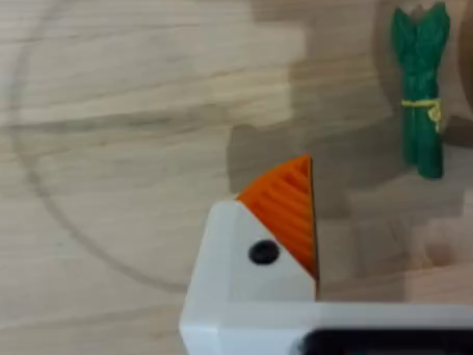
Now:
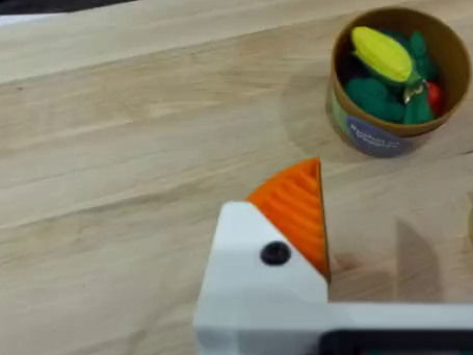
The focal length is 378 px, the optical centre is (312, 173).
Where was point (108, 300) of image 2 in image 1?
[268, 110]
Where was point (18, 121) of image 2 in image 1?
out of view
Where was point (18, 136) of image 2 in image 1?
out of view
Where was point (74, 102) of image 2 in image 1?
out of view
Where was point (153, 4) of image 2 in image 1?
out of view
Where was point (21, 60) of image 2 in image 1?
out of view
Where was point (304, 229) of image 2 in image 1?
on the gripper
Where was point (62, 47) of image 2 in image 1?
out of view
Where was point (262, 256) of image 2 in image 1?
on the gripper
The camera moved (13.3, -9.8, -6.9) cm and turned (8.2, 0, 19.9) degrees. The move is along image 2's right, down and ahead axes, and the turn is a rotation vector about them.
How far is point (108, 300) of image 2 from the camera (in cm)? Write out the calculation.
Same point in image 1: (268, 110)
Lens distortion: small
With the camera's turn undone = (268, 110) rotated by (-8.2, 0, -19.9) degrees = (259, 182)
Shift in x = 259 - 108 = 151 px
Pixels from centre = 259 - 312 = -53 px
Depth = (focal length * move right - pixels from centre * move ahead) / shift = (378 * 13.3 - (-53) * (-6.9)) / 151 = (5027.4 - 365.7) / 151 = 4661.7 / 151 = 30.9 cm
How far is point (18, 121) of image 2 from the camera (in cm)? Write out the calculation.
Same point in image 1: out of view, so can't triangulate
Depth by eye ≈ 28.2 cm
